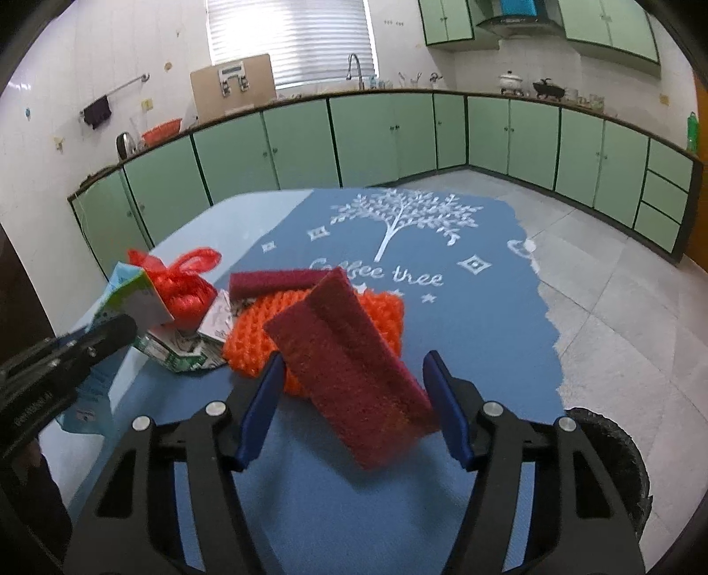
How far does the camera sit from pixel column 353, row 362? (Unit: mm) 113 millimeters
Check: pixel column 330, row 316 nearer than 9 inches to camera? yep
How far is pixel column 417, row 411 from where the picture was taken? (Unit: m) 0.102 meters
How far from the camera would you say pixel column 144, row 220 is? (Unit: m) 1.156 meters
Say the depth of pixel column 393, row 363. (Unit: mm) 107 millimeters
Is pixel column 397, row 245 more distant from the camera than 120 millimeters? yep
